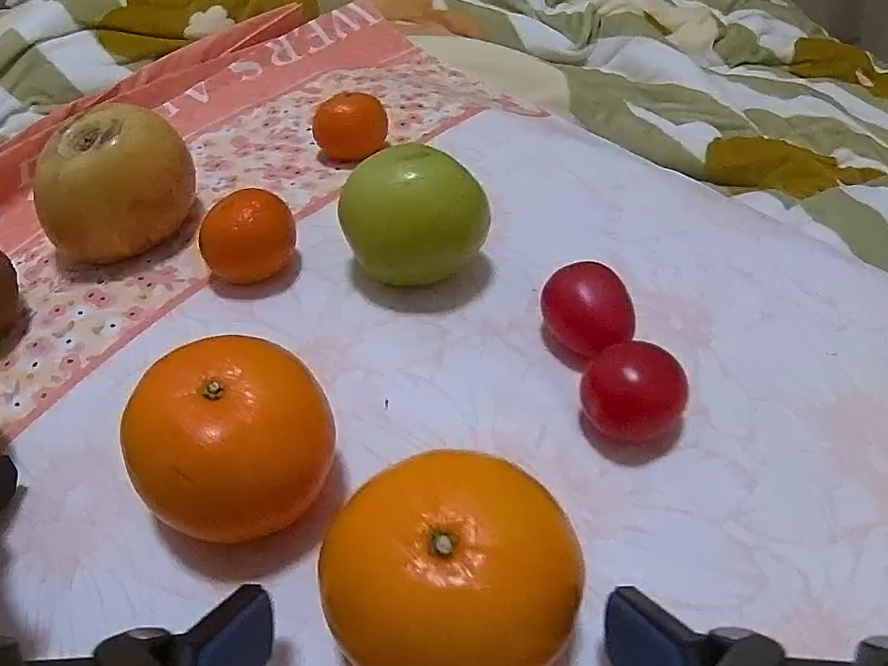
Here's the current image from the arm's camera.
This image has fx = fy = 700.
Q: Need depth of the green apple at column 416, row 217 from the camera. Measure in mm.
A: 225 millimeters
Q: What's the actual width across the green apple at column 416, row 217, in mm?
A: 49 millimeters
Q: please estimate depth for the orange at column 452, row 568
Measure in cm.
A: 13.6 centimeters
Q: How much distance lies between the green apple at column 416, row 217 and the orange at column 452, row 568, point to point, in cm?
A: 13.3 centimeters
